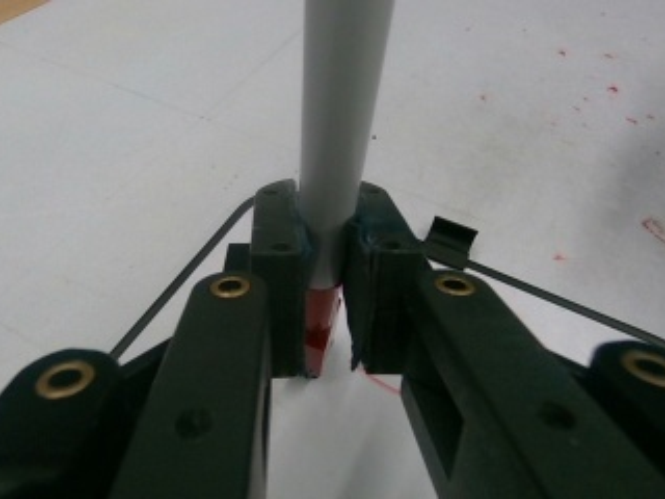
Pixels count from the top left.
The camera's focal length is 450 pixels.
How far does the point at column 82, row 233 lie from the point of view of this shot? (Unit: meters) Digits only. 0.158
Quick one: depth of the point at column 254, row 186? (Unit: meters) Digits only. 0.182
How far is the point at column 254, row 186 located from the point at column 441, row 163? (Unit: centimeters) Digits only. 8.2
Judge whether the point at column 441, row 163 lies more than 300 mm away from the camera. No
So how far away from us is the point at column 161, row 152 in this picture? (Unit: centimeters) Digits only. 18.9
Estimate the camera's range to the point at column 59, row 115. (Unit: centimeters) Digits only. 19.9
